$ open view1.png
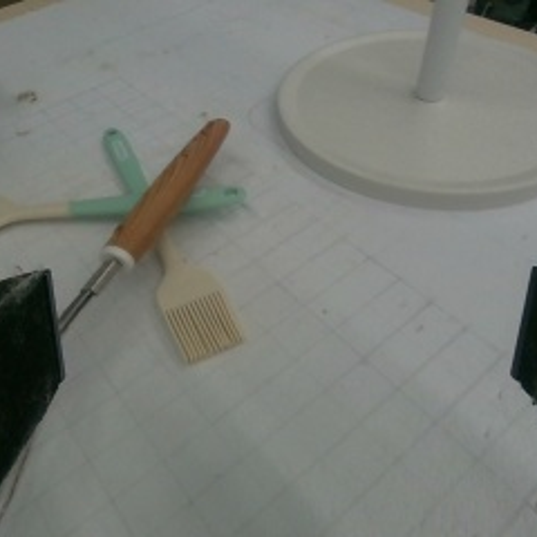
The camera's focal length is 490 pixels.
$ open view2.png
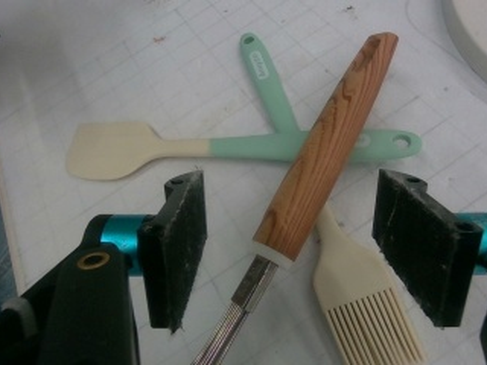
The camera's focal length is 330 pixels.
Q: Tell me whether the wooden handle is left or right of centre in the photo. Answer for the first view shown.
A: left
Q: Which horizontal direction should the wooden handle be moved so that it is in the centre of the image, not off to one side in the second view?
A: left
